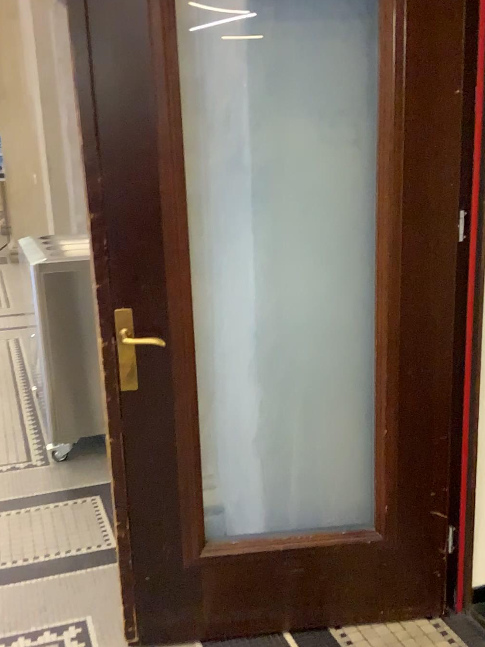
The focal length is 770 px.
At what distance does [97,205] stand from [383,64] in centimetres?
84

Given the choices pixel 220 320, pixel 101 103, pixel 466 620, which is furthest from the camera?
pixel 220 320

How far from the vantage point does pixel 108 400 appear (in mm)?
2161

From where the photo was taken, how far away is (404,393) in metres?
2.28

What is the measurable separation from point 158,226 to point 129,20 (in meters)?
0.52

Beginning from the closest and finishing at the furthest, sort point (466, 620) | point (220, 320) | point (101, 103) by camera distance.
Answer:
point (101, 103) → point (466, 620) → point (220, 320)

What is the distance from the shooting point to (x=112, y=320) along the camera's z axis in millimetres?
2107

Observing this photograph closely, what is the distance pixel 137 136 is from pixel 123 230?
9.8 inches

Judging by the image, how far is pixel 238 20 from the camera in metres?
2.27

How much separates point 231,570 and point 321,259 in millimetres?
996

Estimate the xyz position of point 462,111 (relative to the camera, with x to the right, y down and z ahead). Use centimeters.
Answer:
(60, -58, 213)

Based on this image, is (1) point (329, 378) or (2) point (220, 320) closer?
(1) point (329, 378)

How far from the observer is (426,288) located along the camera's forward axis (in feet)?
7.31

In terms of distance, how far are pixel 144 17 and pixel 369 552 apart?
167 centimetres

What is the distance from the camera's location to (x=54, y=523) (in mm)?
3195

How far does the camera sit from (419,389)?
90.4 inches

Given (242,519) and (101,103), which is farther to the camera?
(242,519)

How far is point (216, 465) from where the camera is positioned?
110 inches

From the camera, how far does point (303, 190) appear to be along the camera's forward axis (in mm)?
2339

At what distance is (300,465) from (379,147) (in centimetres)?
106

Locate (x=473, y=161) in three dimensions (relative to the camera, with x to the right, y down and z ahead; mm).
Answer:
(650, -454, 2182)

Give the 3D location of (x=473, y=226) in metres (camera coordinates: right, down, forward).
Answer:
(0.67, -0.28, 2.23)
